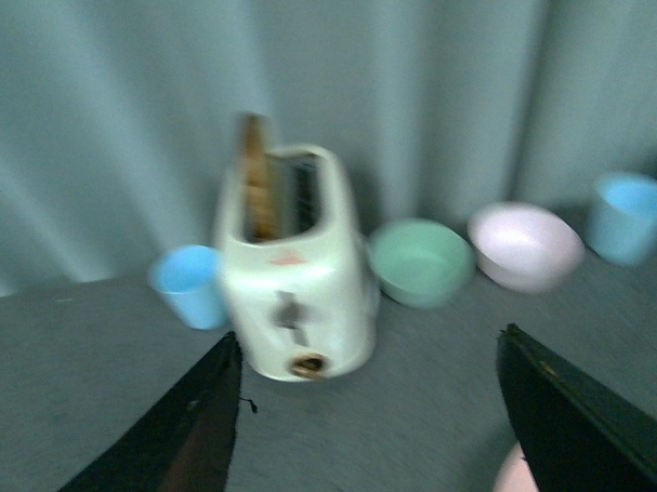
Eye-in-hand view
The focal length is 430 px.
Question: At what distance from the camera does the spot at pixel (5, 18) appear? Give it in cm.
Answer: Somewhere near 39.9 cm.

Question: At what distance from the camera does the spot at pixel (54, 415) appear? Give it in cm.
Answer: Somewhere near 46.5 cm.

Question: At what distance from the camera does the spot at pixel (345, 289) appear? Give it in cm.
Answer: Somewhere near 37.3 cm.

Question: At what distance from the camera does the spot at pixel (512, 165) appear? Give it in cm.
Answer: Somewhere near 54.6 cm.

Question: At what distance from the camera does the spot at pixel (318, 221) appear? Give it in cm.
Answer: Somewhere near 42.1 cm.

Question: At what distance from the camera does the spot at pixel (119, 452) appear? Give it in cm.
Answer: Somewhere near 6.1 cm.

